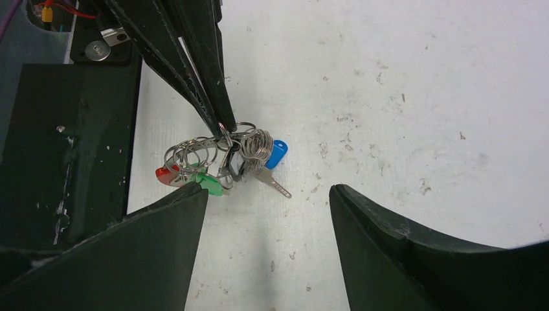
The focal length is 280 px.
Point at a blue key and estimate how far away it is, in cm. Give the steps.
Pixel: (281, 147)
Opposite edges: (271, 169), (282, 141)
Span in pixels = √((282 - 271)² + (169 - 141)²) = 30 px
Real span ≈ 3.6 cm
Distance from the camera = focal length · real span / span in pixels = 280 · 3.6 / 30 = 33.6 cm
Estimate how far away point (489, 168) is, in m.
0.362
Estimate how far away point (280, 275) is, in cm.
29.9
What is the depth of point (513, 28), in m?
0.438
